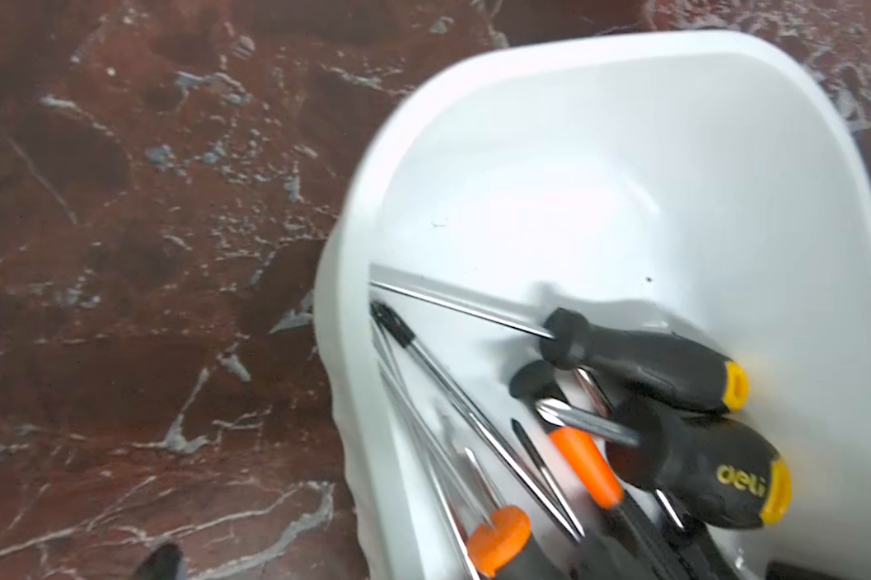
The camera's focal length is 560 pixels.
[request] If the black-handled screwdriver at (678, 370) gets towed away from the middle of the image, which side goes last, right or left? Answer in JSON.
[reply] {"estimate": "left"}
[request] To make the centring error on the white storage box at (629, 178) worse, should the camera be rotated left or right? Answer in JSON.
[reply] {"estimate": "left"}
